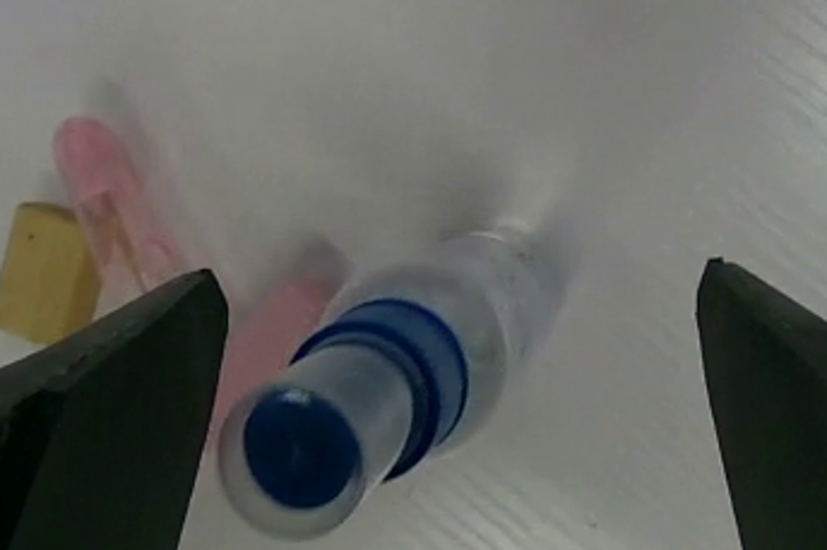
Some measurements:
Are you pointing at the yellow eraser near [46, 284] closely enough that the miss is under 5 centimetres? No.
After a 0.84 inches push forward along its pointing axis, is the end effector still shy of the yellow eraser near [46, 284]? Yes.
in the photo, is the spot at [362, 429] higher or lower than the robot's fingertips Lower.
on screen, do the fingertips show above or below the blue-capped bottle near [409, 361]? Above.
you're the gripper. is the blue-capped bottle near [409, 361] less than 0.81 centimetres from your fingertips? No.
